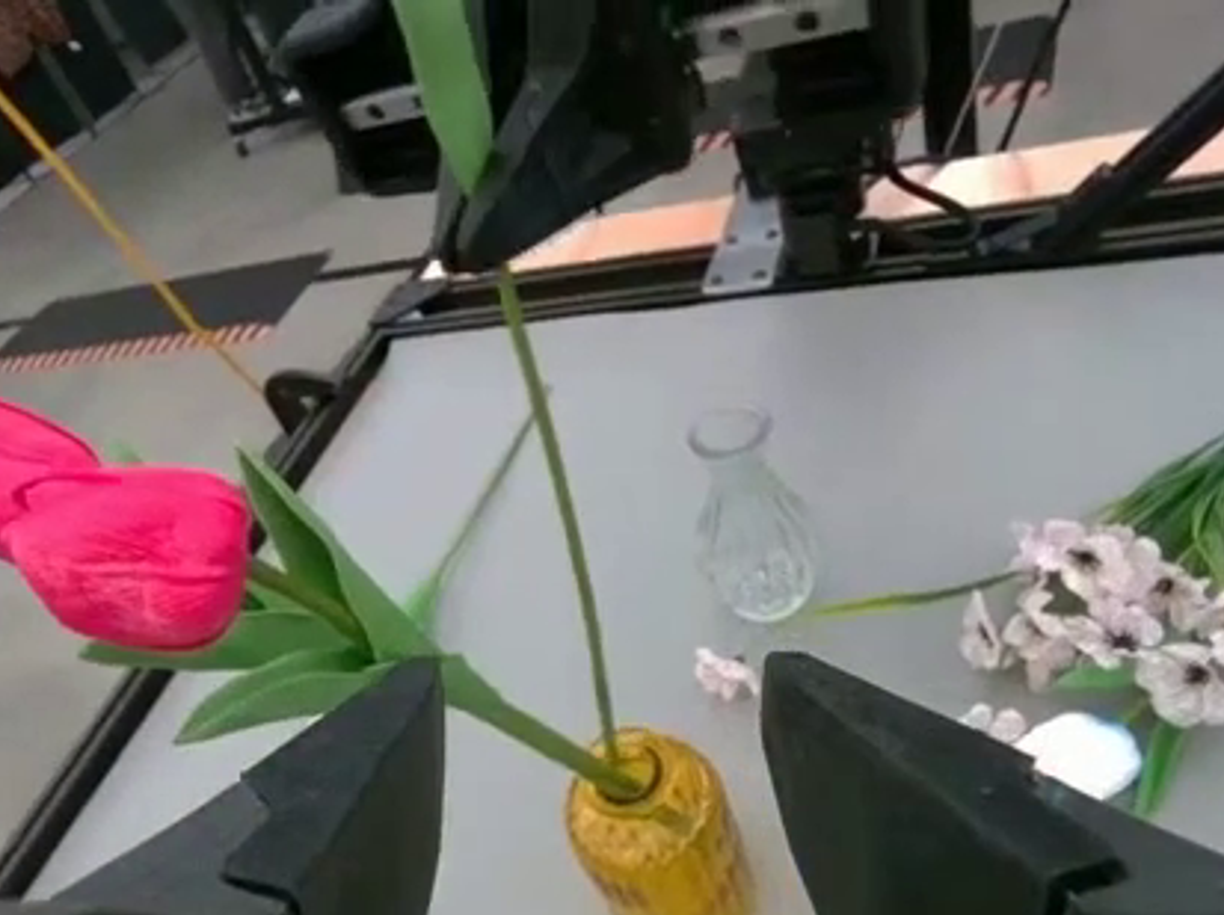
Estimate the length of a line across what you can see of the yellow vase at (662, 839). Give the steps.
Physical size ≈ 5.6 cm
Endpoints: (590, 876), (728, 807)
Size in the image = √((728 − 590)² + (876 − 807)²) = 154 px
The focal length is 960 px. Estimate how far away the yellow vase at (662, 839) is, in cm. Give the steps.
Depth = focal length × physical size ÷ size in the image = 960 × 5.6 ÷ 154 = 34.9 cm
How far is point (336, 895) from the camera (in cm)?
6.6
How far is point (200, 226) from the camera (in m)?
3.925
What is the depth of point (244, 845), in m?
0.065
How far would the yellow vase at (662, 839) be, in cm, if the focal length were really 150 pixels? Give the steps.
Depth = focal length × physical size ÷ size in the image = 150 × 5.6 ÷ 154 = 5.5 cm
